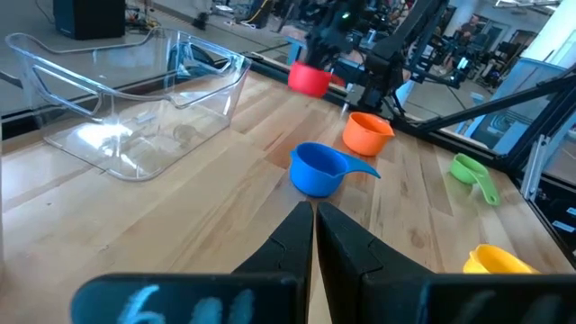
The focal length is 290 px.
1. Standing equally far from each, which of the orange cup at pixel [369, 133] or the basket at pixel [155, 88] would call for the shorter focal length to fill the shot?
the basket
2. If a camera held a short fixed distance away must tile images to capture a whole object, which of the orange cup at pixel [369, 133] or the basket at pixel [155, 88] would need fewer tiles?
the orange cup
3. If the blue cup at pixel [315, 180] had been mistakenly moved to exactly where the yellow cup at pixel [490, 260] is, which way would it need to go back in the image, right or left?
left
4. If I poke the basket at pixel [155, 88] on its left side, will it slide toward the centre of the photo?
yes
